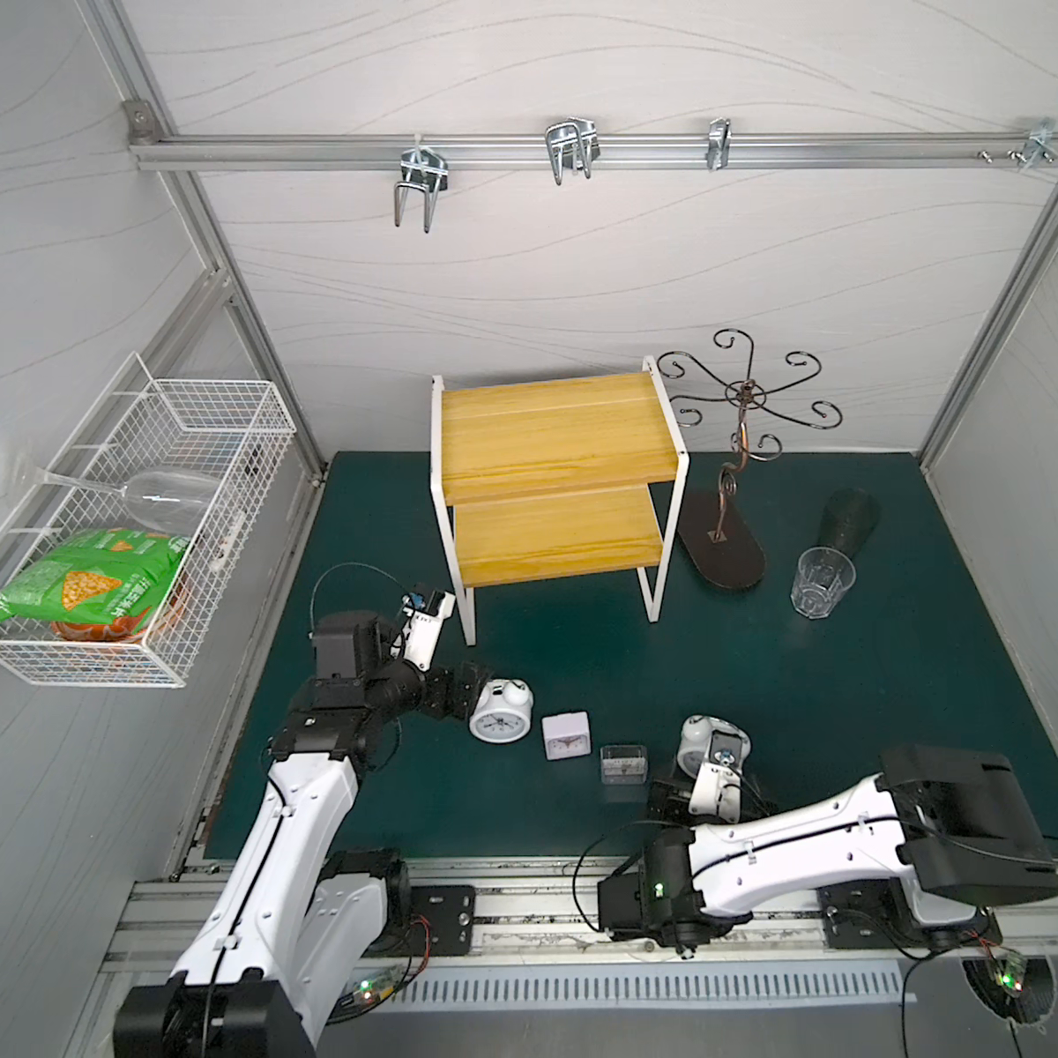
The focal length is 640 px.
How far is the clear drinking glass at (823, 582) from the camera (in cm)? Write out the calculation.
Real span: about 11.3 cm
Edges: (816, 618), (830, 547)
Apparent span = sqrt((830 - 816)^2 + (618 - 547)^2) = 72 px
Distance from the camera = focal length * real span / apparent span = 640 * 11.3 / 72 = 100.4 cm
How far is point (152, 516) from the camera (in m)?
0.655
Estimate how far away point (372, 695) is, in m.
0.660
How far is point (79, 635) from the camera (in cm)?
60.1
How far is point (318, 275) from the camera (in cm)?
97.5
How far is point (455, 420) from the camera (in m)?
0.825
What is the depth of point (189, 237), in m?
0.895
